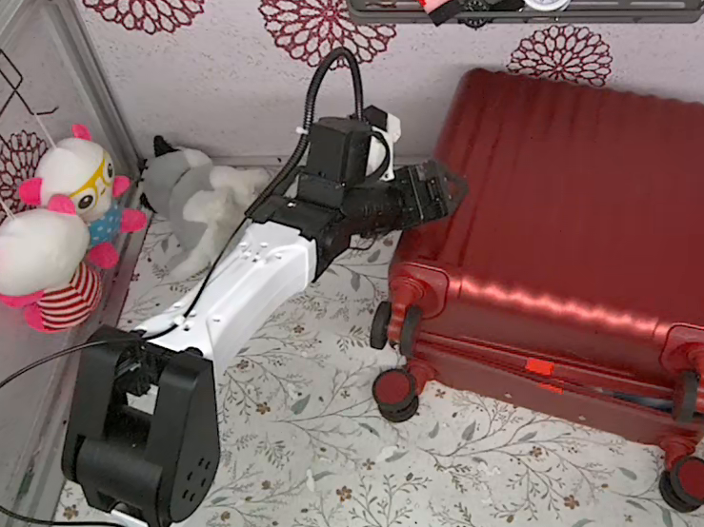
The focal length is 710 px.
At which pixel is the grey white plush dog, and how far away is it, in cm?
(182, 185), 107.6 cm
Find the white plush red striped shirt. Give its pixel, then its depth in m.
(33, 259), 0.867 m
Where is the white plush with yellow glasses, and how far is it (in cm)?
(74, 176), 95.2 cm
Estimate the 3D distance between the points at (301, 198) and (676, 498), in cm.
56.4
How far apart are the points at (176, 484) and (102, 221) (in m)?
0.648
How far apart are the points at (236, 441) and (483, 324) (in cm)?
37.5
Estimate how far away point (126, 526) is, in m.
0.528
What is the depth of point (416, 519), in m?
0.855
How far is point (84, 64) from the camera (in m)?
1.079
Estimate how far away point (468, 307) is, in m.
0.794
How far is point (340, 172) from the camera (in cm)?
69.6
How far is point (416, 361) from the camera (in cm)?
92.9
